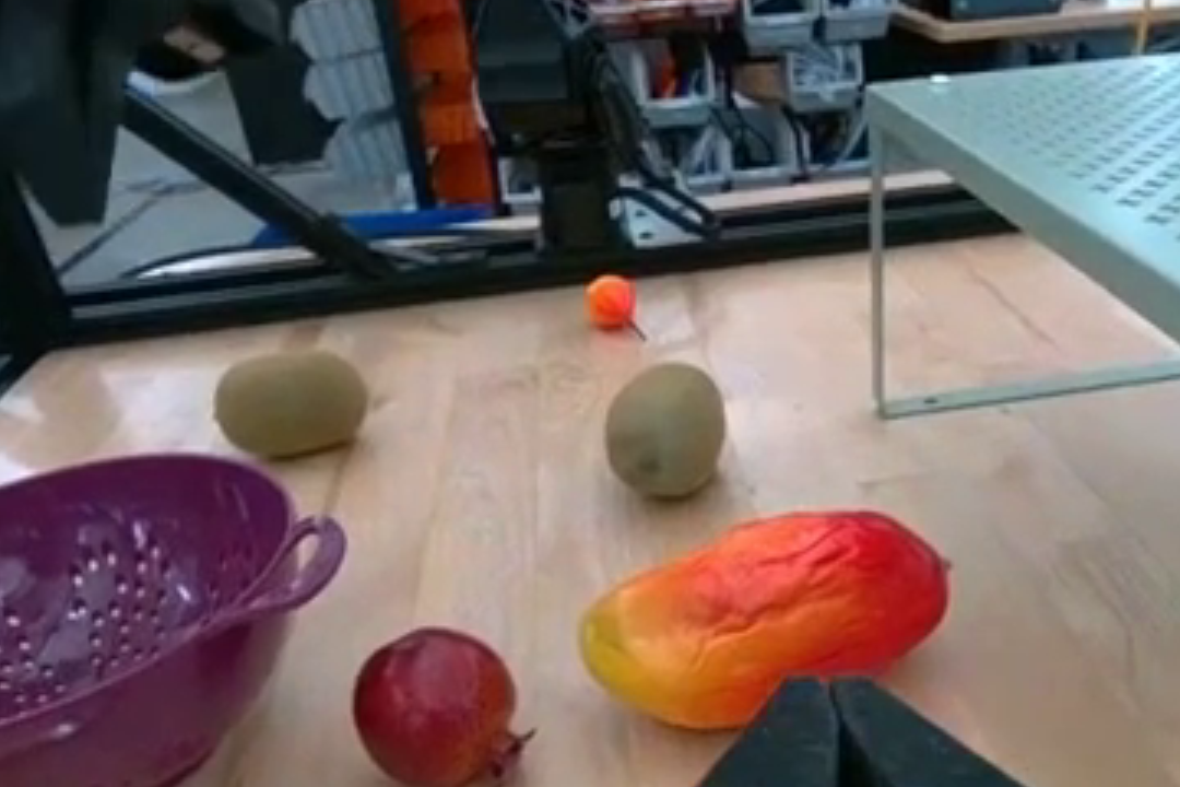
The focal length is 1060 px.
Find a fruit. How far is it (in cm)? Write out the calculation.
Location: (814, 595)
Endpoints: (599, 679), (933, 552)
Size in the image = √((933 - 599)² + (679 - 552)²) = 357 px
Real size ≈ 11.7 cm
Depth = focal length × real size / size in the image = 1060 × 11.7 / 357 = 34.7 cm
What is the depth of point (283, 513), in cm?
35.0
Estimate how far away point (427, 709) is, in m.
0.312
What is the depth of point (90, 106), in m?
0.313
